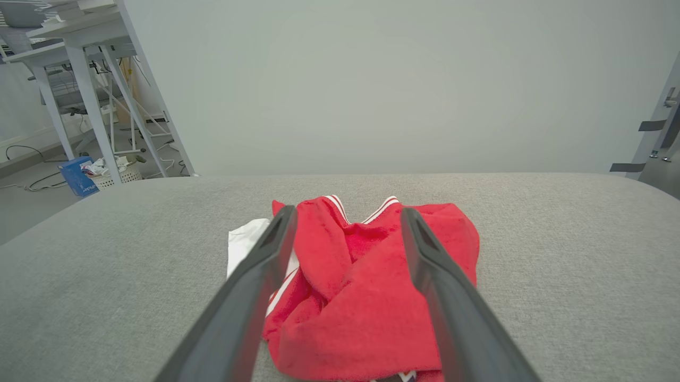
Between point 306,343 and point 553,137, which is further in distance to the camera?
point 553,137

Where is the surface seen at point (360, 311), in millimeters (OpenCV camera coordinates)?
(13, 72, 154)

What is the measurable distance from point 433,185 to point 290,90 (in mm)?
422

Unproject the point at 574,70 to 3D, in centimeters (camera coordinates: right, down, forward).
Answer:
(44.0, -22.5, 46.6)

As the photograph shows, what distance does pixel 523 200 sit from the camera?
34.0cm

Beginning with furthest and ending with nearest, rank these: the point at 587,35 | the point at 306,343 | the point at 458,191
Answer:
1. the point at 587,35
2. the point at 458,191
3. the point at 306,343

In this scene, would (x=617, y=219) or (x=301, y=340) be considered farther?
(x=617, y=219)

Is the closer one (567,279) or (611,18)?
(567,279)

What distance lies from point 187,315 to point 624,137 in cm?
80.2

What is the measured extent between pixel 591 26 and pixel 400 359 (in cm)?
62.6

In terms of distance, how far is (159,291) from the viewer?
26.6 centimetres

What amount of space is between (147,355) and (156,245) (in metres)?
0.160

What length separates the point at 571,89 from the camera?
482 millimetres

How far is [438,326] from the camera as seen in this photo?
0.071 meters

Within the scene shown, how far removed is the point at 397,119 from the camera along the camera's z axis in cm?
59.8

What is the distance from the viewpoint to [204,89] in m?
0.694

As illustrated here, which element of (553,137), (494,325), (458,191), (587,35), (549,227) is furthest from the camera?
(553,137)

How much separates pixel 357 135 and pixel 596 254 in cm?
49.2

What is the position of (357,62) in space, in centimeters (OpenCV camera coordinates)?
(3.9, -27.6, 55.8)

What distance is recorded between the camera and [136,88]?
2.505 meters

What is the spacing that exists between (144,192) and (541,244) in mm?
637

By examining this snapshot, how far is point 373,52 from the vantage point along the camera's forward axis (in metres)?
0.540

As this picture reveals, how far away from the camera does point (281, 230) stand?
0.302ft
